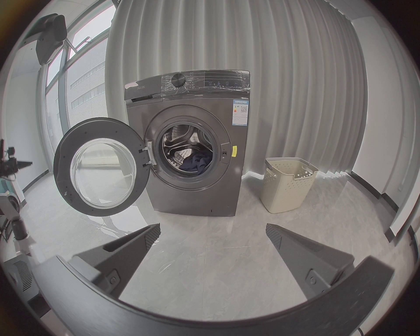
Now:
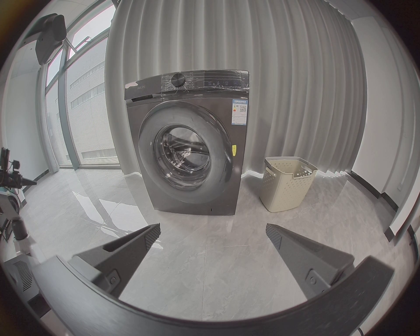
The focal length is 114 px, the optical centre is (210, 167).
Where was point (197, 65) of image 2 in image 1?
[198, 65]
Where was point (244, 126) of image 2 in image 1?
[245, 127]
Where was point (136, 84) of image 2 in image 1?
[136, 84]
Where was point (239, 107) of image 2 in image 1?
[240, 108]
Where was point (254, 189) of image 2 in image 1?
[255, 190]
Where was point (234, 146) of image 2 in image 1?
[235, 146]
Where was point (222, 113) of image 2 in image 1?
[222, 114]
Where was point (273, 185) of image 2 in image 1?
[273, 186]
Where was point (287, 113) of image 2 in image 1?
[288, 113]
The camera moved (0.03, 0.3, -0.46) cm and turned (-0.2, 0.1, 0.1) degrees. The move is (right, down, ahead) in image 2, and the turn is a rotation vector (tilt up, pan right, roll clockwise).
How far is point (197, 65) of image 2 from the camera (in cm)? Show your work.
In image 1: (198, 65)
Lens distortion: too large to triangulate
Depth ≈ 74.0 cm
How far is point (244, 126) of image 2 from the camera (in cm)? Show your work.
In image 1: (245, 127)
Lens distortion: small
Without the rotation = (245, 127) rotated by (0.2, -0.1, -0.1) degrees = (245, 127)
Shift in x = 245 − 244 = 1 px, too small to triangulate
Depth ≈ 47.7 cm
